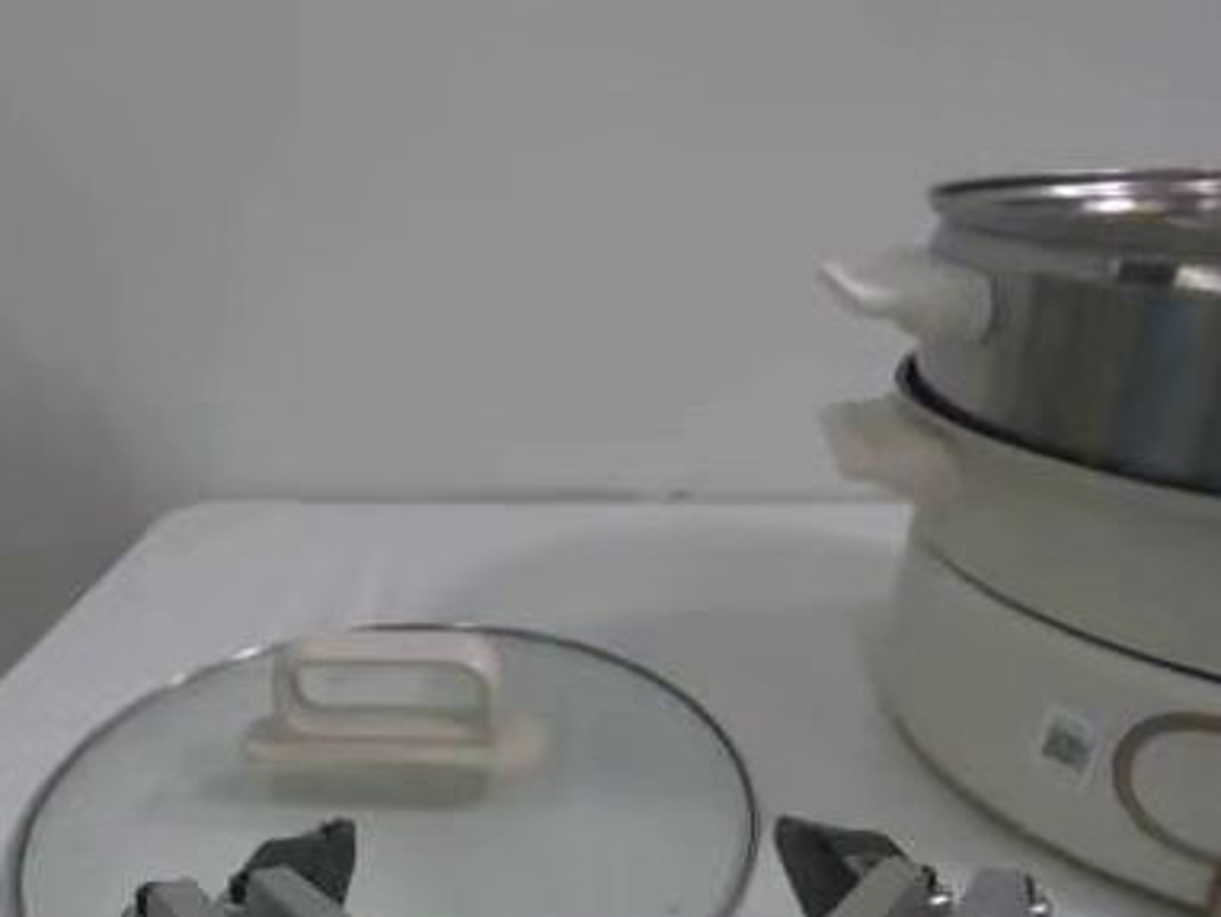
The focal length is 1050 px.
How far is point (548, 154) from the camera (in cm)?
64.6
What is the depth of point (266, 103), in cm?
64.4
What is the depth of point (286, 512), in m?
0.727
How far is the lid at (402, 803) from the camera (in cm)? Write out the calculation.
Real size: about 28.6 cm
Endpoints: (11, 874), (731, 744)
Size in the image = sqrt((731 - 11)^2 + (874 - 744)^2) = 732 px
Depth = focal length * real size / size in the image = 1050 * 28.6 / 732 = 41.0 cm
